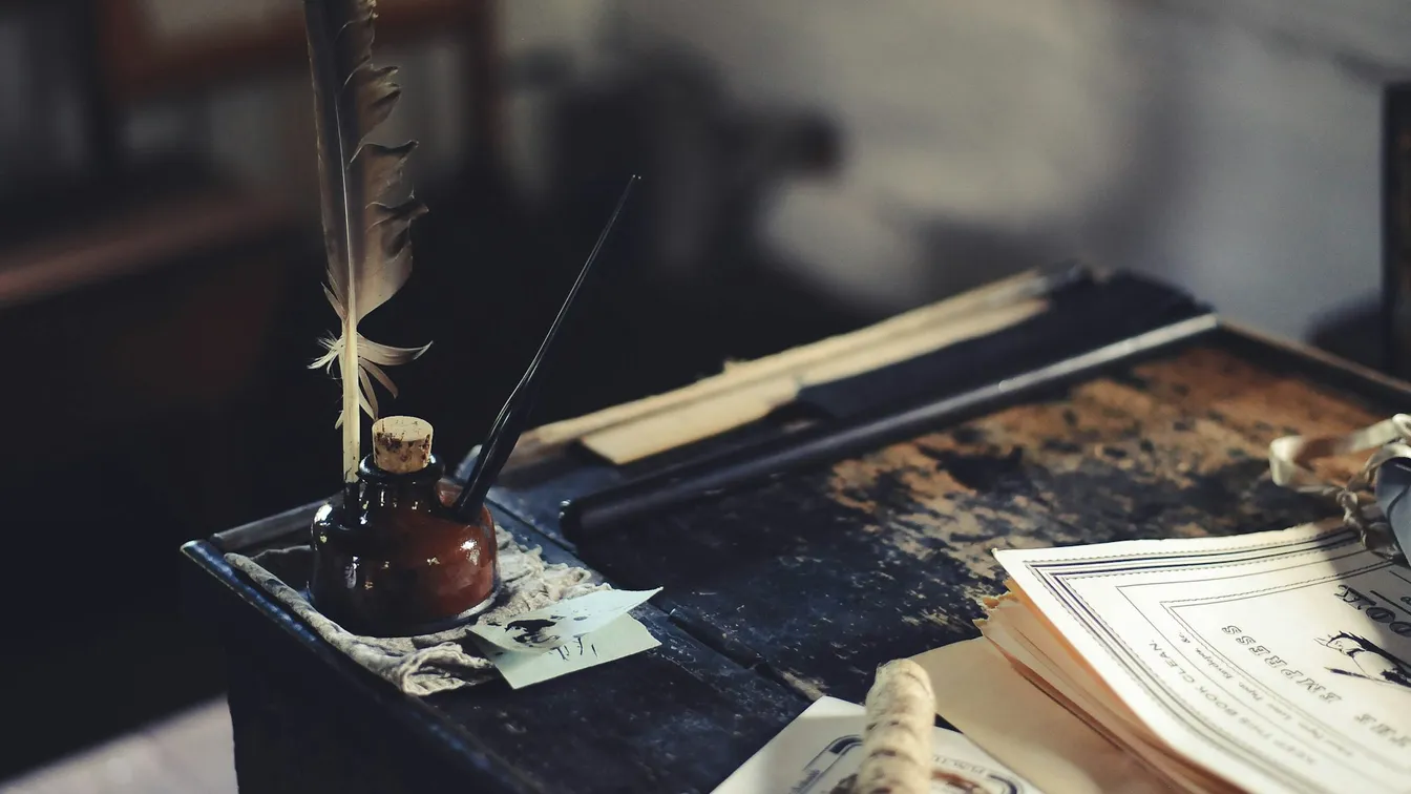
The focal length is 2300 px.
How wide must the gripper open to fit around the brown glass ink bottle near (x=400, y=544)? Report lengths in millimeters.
59
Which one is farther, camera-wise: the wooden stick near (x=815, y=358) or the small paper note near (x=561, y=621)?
wooden stick
